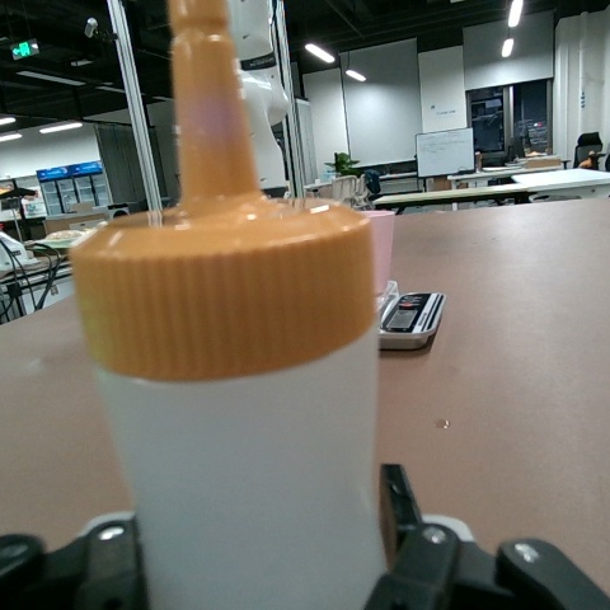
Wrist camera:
<question>Please provide the x, y, z coordinates, in cm, of the bottle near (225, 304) in a frame centered at the closed fingertips of the gripper and aligned with the camera (x right, y down, z forward).</question>
<answer>(-0.4, -6.0, -9.0)</answer>
<question>Could you estimate how far the pink cup is from the gripper's fingertips in each direction? Please give signed x, y, z in cm, where the axes are x right, y down, z forward.</question>
<answer>(7.6, -14.3, 34.0)</answer>
